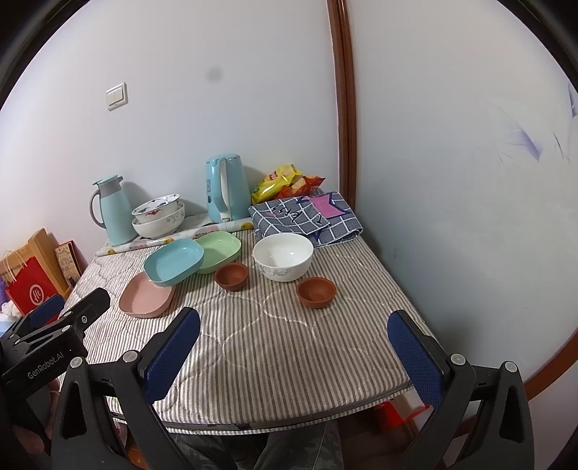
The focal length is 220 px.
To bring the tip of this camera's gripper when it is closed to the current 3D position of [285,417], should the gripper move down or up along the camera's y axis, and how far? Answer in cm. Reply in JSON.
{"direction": "down", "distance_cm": 18.9}

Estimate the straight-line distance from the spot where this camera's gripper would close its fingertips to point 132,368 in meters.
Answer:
0.095

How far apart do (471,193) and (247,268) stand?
1.600 feet

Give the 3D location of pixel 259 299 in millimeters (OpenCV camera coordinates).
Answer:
(-65, 99, 412)

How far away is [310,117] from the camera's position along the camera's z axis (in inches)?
26.71

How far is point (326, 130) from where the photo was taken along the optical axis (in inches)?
28.07

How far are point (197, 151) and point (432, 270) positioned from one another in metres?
0.784

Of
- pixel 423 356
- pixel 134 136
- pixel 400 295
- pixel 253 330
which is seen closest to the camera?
pixel 423 356

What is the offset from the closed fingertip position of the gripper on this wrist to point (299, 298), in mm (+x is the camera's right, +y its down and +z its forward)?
(8, 51, 249)

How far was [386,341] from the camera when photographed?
1.040 ft

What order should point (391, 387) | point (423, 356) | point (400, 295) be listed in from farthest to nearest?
point (400, 295) > point (391, 387) > point (423, 356)

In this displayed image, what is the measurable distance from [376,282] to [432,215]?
200mm

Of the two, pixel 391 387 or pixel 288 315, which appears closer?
pixel 391 387

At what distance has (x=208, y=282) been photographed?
1.500ft

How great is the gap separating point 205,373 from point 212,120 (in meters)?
0.706

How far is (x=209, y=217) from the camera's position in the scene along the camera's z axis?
72.3 cm

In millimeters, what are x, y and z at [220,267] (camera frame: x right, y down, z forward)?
(-154, 43, 449)

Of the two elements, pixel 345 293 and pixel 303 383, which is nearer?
pixel 303 383

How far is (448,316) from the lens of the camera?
39.6 centimetres

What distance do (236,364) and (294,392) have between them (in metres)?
0.100

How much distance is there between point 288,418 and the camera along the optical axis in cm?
23.1

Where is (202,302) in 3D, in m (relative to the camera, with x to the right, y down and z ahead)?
(-0.183, 0.110, 0.406)

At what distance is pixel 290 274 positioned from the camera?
412mm

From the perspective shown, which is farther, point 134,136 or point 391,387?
point 134,136

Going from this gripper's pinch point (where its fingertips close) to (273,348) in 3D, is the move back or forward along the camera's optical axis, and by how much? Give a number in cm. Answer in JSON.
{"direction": "forward", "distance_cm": 19.4}

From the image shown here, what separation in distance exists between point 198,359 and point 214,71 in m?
0.791

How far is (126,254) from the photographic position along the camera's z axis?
566mm
